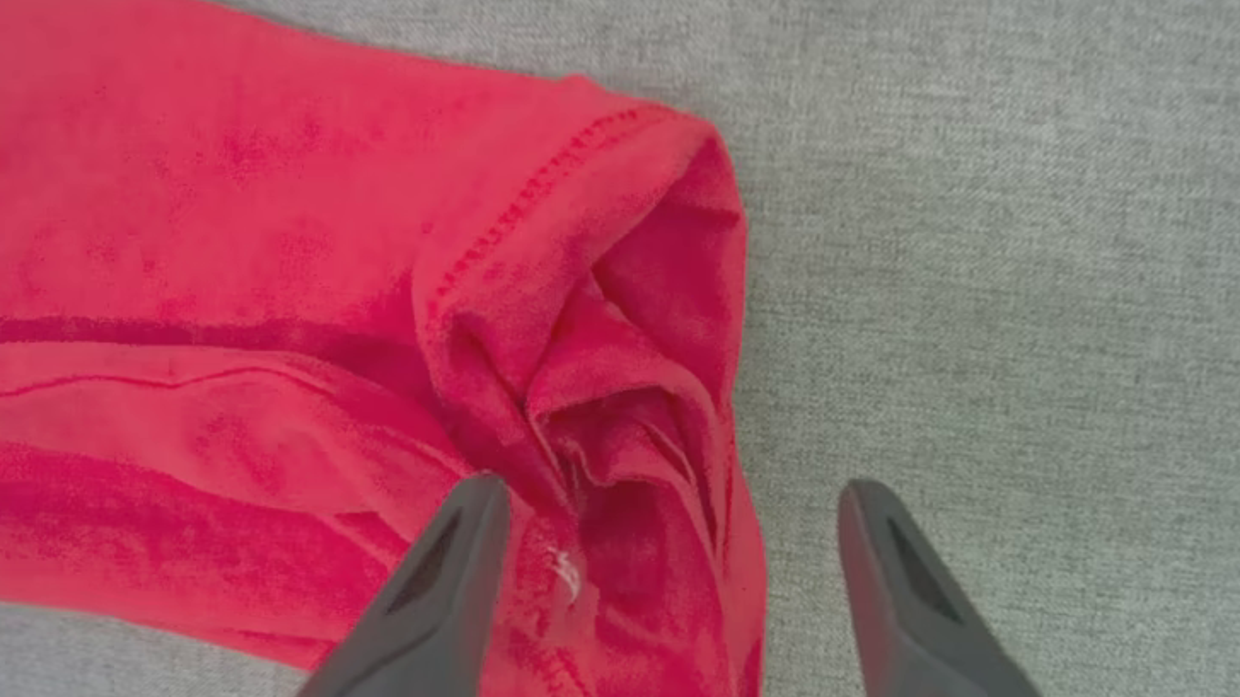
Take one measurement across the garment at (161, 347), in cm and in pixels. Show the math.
True size ≈ 12.4 cm
Edge pixels: (106, 614), (231, 11)
Size in the image = √((231 − 106)² + (614 − 11)²) = 616 px
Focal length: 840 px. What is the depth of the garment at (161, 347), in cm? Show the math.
Depth = focal length × true size ÷ size in the image = 840 × 12.4 ÷ 616 = 16.9 cm
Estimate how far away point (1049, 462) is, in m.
0.15
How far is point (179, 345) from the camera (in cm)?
16.3
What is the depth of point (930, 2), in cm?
14.9
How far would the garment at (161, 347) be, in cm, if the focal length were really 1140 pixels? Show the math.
Depth = focal length × true size ÷ size in the image = 1140 × 12.4 ÷ 616 = 22.9 cm
